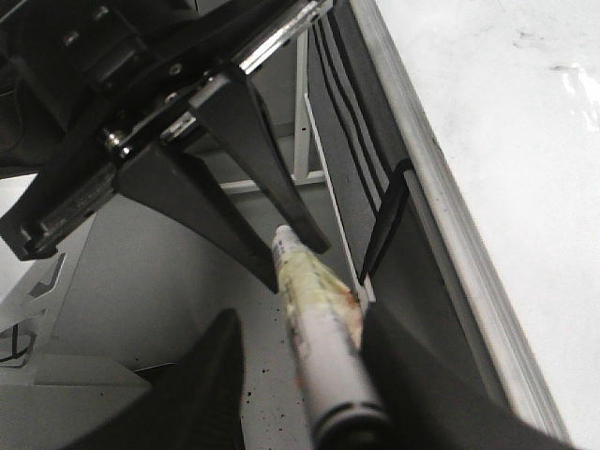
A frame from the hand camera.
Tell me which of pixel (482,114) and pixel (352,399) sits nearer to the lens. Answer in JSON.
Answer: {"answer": "pixel (352,399)"}
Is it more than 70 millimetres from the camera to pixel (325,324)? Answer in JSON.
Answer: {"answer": true}
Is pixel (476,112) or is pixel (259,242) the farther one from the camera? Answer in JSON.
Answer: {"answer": "pixel (476,112)"}
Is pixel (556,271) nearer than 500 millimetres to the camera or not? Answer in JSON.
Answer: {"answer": true}
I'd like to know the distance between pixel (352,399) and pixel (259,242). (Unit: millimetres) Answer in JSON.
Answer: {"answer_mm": 91}
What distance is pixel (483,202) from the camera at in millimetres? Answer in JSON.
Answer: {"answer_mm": 260}
